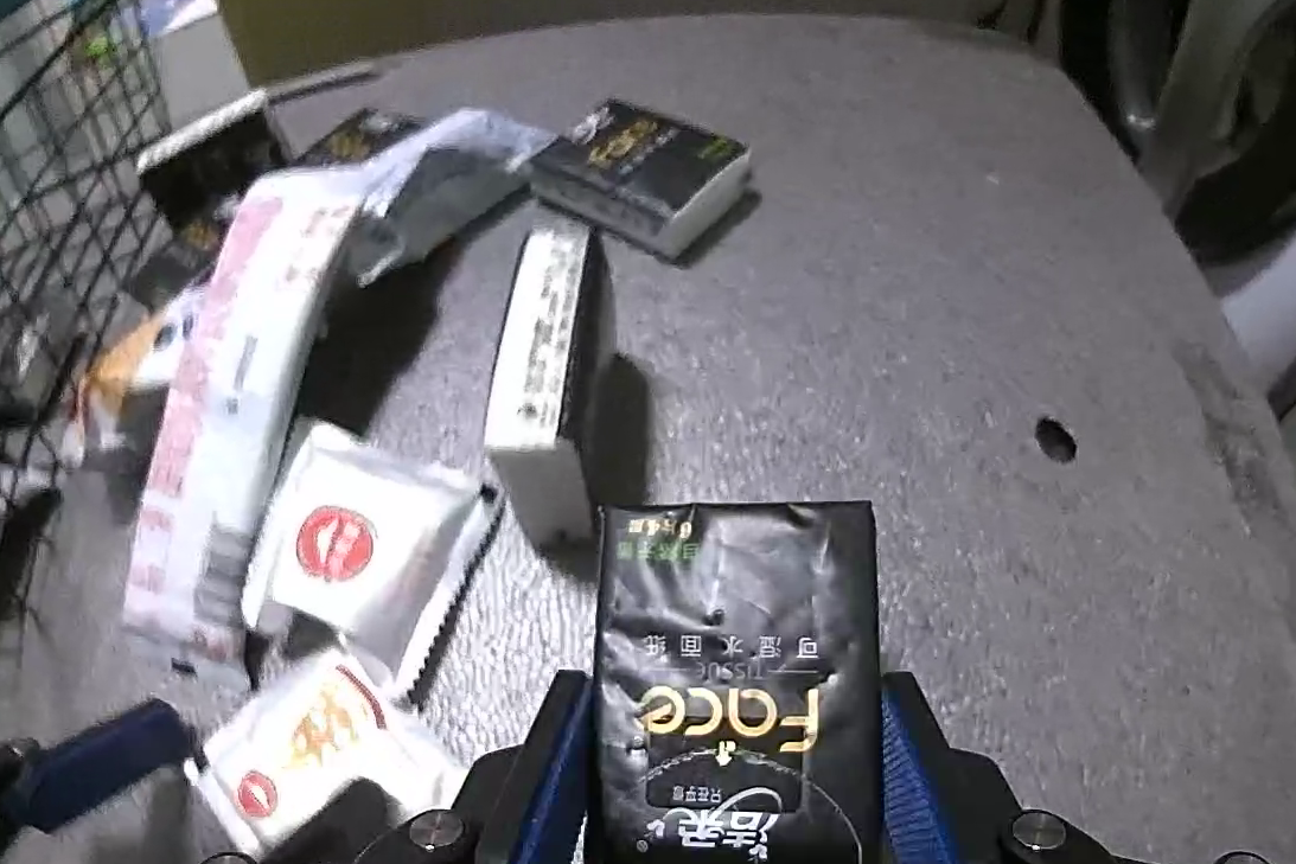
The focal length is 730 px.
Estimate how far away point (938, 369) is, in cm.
20.9
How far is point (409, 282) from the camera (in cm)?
22.4
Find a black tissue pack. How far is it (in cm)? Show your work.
Location: (739, 622)
Edges: (595, 690), (879, 690)
Apparent size = 879 - 595 = 284 px
Real size ~ 4.5 cm
Distance = focal length * real size / apparent size = 730 * 4.5 / 284 = 11.6 cm
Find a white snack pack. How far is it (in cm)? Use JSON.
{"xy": [370, 542], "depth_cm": 15.8}
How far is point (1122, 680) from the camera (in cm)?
16.4
